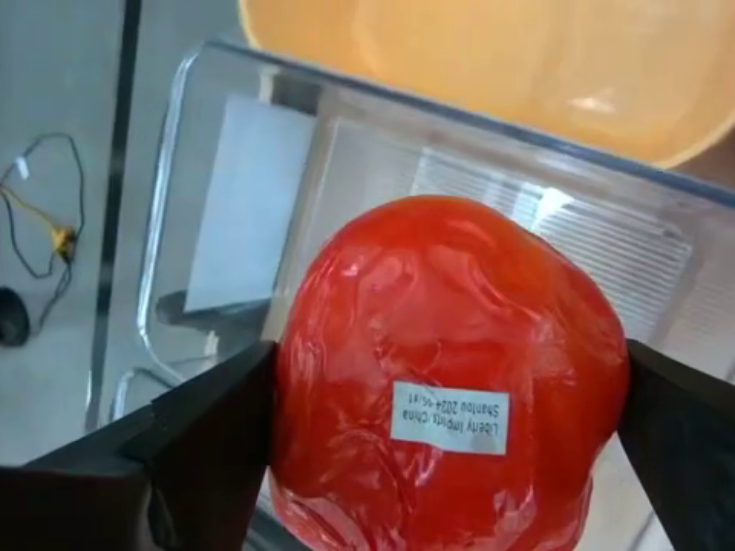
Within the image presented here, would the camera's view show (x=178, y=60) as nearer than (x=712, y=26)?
No

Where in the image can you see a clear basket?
(547,215)

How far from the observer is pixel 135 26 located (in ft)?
5.03

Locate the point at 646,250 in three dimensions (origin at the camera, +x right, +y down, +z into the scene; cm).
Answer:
(13.2, -1.2, 22.5)

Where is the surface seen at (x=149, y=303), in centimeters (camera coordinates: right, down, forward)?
(-10.7, 1.4, 25.0)

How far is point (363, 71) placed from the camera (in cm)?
27.3

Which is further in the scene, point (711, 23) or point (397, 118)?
point (397, 118)

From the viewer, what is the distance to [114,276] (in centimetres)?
176.2

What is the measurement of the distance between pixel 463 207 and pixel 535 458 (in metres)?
0.05

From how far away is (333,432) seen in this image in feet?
0.28

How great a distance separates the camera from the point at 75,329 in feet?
6.30

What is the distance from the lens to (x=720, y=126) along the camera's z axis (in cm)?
14.2

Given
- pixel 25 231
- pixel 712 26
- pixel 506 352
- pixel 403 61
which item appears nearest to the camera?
pixel 506 352

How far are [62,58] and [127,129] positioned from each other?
1.252 ft

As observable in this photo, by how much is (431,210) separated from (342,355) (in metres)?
0.03

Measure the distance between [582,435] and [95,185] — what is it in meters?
1.94

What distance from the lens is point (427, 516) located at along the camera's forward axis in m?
0.08

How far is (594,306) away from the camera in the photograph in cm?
8.7
